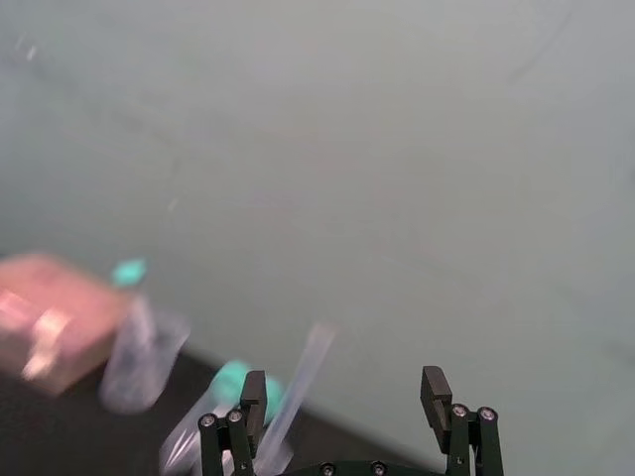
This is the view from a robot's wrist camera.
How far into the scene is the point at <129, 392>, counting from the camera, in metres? 0.374 metres
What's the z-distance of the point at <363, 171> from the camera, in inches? 21.3 inches
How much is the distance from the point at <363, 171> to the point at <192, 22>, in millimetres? 316 millimetres
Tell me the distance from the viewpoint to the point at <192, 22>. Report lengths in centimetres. 54.1 centimetres
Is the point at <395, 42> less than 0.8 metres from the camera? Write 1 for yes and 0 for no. 1
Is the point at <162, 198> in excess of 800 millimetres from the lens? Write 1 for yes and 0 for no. 0
